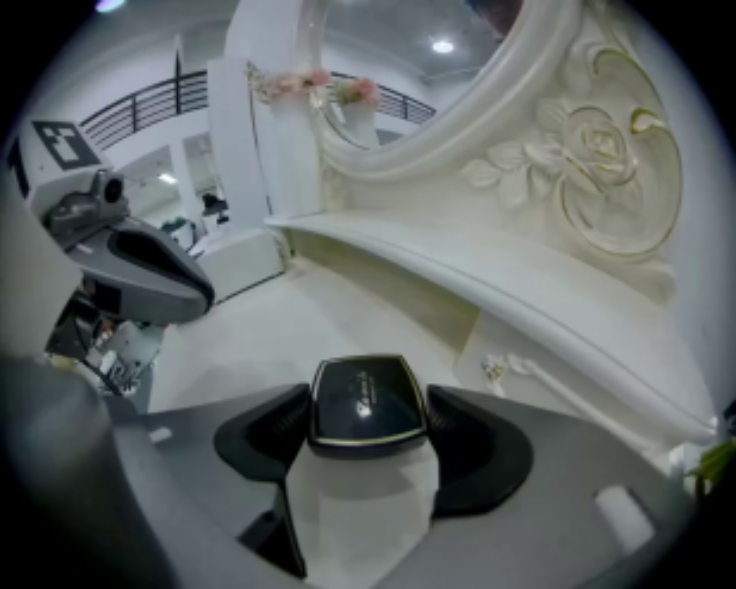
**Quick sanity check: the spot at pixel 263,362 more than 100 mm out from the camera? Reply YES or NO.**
YES

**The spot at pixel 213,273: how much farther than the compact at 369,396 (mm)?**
136

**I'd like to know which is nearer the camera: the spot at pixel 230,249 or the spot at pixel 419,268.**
spot at pixel 419,268

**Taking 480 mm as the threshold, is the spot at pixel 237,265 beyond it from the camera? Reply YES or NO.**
NO

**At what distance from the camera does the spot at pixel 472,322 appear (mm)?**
169

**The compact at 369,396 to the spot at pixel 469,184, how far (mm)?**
219

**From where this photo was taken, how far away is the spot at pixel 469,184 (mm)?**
151

